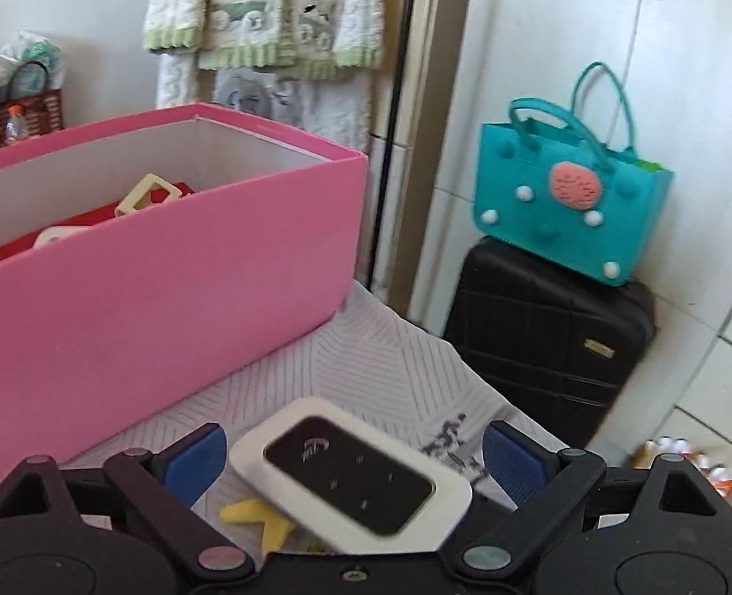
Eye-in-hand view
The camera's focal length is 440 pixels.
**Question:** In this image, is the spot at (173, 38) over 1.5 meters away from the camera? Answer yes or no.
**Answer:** no

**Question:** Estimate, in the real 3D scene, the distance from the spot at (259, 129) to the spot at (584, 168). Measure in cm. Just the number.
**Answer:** 50.4

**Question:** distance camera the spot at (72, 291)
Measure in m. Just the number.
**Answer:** 0.147

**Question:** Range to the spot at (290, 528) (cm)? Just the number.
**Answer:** 16.3

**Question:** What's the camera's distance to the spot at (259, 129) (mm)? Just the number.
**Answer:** 313

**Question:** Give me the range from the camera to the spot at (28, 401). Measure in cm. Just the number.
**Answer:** 14.6

